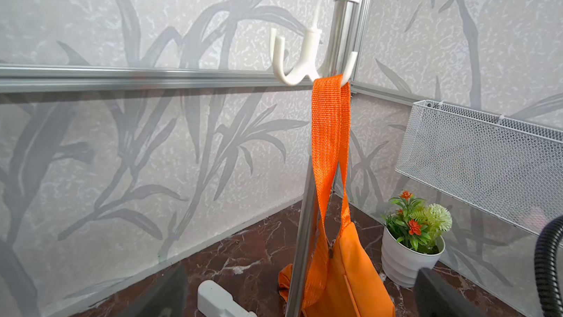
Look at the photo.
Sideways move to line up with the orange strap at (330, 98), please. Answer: Laterally, the orange strap at (330, 98) lies away from the gripper tips by 2.5 cm right.
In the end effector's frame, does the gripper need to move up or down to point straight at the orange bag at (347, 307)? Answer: In gripper coordinates, pointing straight at the orange bag at (347, 307) requires the gripper to move down.
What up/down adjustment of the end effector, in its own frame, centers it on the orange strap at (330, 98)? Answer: The gripper's vertical error to the orange strap at (330, 98), expressed in its own frame, is 3.4 cm up.
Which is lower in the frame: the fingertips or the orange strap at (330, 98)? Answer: The fingertips are lower in the frame.
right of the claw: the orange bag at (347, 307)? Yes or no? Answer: yes
